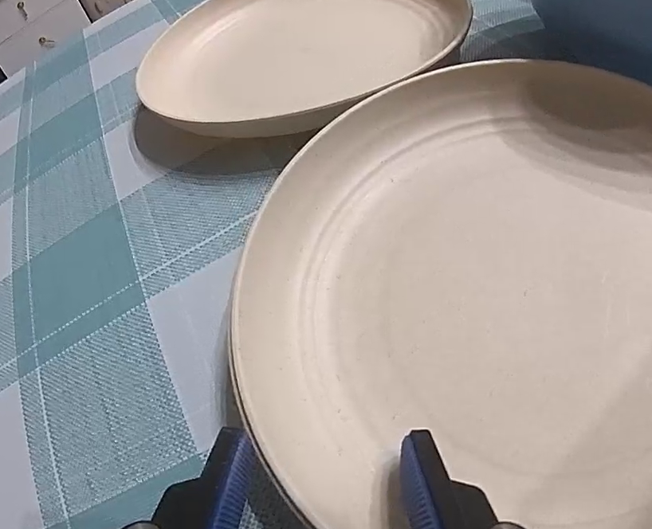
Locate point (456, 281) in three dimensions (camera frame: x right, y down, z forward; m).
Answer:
(0.049, 0.006, 0.180)

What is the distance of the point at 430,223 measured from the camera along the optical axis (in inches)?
7.70

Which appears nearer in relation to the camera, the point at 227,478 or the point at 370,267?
the point at 227,478

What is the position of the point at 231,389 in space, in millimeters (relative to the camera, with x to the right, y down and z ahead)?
(-37, 48, 184)

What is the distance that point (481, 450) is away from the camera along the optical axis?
0.468 feet

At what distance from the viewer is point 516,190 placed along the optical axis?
0.648ft

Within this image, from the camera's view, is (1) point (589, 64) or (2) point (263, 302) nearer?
(2) point (263, 302)

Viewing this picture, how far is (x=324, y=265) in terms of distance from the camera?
0.189 metres

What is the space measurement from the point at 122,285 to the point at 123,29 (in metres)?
0.362

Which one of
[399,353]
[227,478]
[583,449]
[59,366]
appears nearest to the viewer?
[227,478]

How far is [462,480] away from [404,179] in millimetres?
126

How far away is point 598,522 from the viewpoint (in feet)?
0.385

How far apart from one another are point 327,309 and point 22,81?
500mm

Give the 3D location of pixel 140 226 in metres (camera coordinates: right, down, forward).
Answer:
(-0.099, -0.022, 0.251)

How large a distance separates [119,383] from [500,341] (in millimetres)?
158

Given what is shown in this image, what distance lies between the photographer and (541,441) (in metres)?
0.140

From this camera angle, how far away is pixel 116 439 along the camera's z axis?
0.180 m

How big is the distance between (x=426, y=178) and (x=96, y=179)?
0.683 ft

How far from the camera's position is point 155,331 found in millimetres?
208

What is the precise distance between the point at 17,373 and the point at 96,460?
77 mm

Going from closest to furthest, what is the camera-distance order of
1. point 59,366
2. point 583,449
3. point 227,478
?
point 227,478
point 583,449
point 59,366

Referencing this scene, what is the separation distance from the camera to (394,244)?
19.3 cm

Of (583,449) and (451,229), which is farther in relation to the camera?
(451,229)
